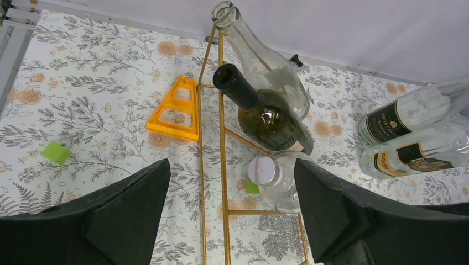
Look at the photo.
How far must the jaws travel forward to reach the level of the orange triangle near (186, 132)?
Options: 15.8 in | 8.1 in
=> 8.1 in
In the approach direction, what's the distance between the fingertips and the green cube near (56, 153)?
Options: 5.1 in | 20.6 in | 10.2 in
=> 5.1 in
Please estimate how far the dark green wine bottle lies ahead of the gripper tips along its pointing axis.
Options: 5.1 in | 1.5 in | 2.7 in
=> 5.1 in
